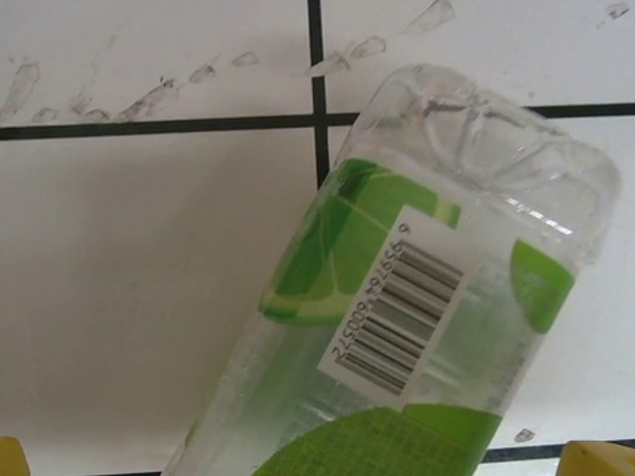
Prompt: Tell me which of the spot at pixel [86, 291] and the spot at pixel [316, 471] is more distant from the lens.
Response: The spot at pixel [86, 291]

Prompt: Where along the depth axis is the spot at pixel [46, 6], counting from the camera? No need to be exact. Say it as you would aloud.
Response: Fifteen centimetres

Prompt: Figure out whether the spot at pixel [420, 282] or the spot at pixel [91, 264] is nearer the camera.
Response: The spot at pixel [420, 282]

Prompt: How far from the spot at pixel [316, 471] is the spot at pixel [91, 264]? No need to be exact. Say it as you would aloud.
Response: Eight centimetres

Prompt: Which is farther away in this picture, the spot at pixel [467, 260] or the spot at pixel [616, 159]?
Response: The spot at pixel [616, 159]

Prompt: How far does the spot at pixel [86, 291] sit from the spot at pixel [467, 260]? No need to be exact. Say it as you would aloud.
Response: Ten centimetres

